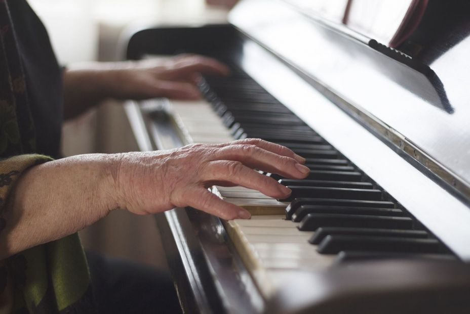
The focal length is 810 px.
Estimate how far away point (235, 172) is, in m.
0.614
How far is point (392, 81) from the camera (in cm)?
70.5
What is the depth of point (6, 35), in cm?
73.3
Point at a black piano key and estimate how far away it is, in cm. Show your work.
Pixel: (377, 244)
Edge pixels: (319, 244), (440, 245)
Size in pixels = √((440 - 319)² + (245 - 244)²) = 121 px
True size ≈ 8.5 cm
Depth = focal length · true size / size in pixels = 810 · 8.5 / 121 = 56.9 cm
